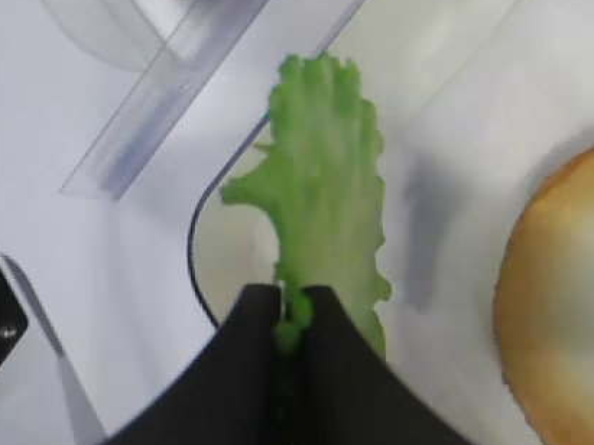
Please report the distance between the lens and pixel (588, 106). Around 19.9 cm.
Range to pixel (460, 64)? About 22.1 cm.
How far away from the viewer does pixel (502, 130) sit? Around 21.3 cm.
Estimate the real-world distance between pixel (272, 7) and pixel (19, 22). It comes to 16.7 cm.
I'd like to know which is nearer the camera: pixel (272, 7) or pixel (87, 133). Pixel (272, 7) is closer.
